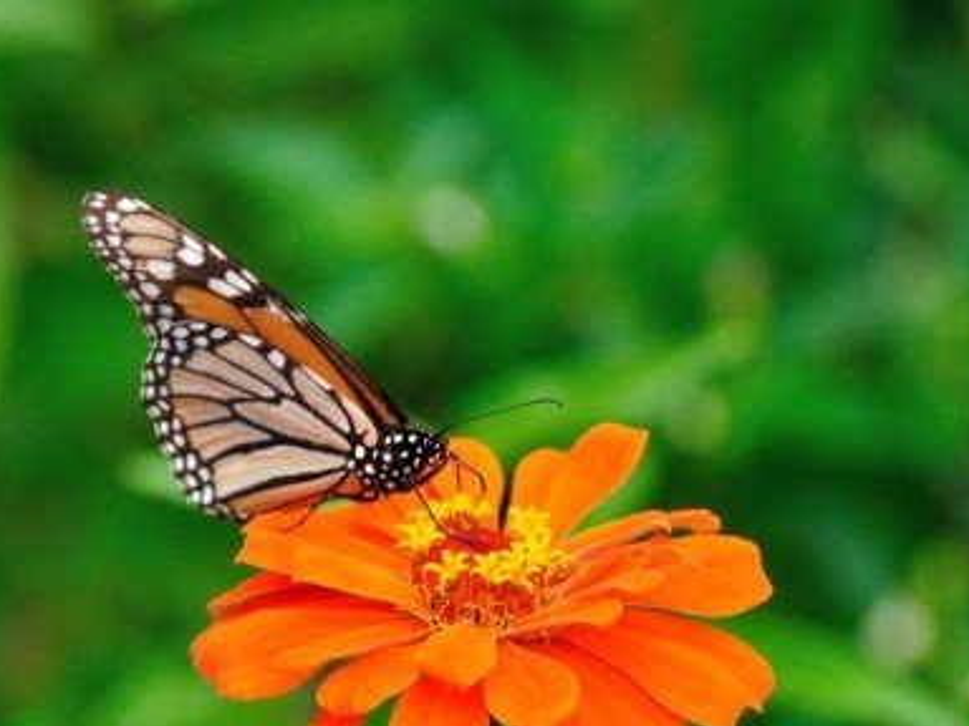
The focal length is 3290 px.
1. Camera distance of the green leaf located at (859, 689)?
It's roughly 0.529 meters from the lens.
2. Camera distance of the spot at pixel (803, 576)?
It's roughly 0.672 meters from the lens.
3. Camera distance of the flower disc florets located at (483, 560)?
It's roughly 0.417 meters from the lens.
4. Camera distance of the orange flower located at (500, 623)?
It's roughly 0.410 meters from the lens.
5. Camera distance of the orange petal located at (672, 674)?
It's roughly 0.379 meters from the lens.
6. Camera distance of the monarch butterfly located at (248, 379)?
It's roughly 0.470 meters from the lens.
